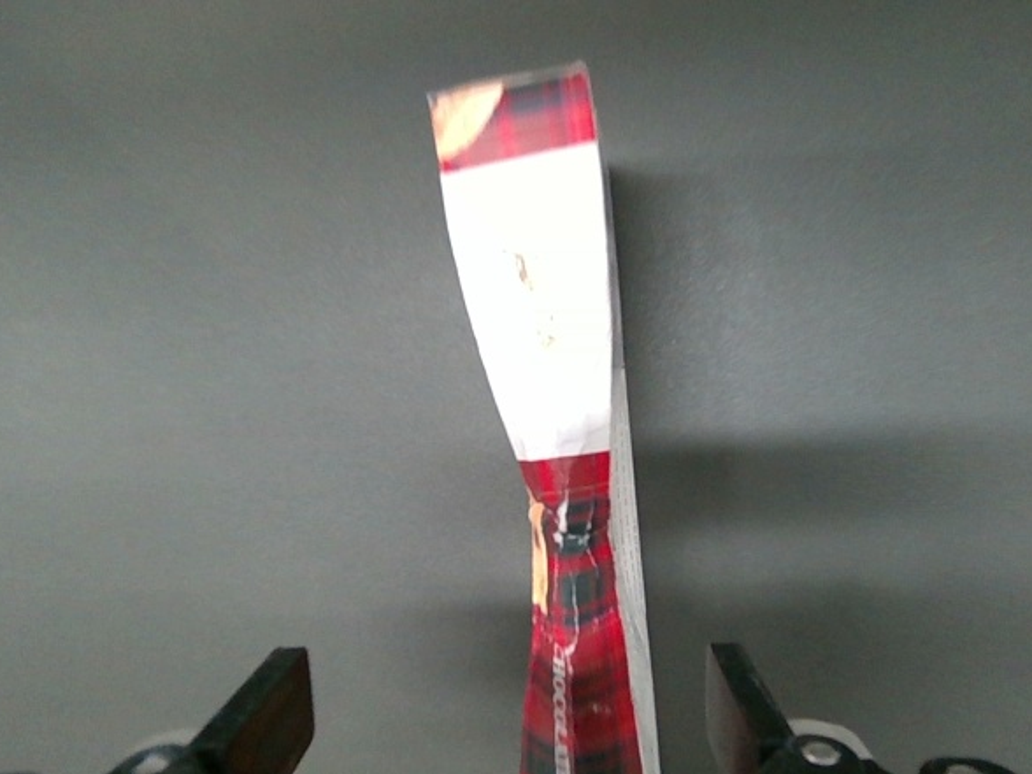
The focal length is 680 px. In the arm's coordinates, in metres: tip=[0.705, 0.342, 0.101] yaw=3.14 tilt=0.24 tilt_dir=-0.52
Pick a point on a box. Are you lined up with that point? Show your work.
Box: pixel (550, 353)
Going straight down, the gripper lands at: (520, 626)
Gap right in the image ≈ 0.010 m
Gap up in the image ≈ 0.071 m
Image right, in the arm's axes = (cos(yaw), sin(yaw)) = (cos(3.14), sin(3.14)) = (-1.000, 0.002)
Image up, in the arm's axes = (-sin(yaw), cos(yaw)) = (-0.002, -1.000)
Move = gap right × image right + gap up × image up = 0.010 × (-1.000, 0.002) + 0.071 × (-0.002, -1.000) = (-0.010, -0.071) m
Target = tip + move = (0.705, 0.342) + (-0.010, -0.071) = (0.695, 0.271) m
Distance to move = √((-0.010)² + (-0.071)²) = 0.072 m
Lined up (within 0.02 m)? 0.072 ≥ 0.02, so no
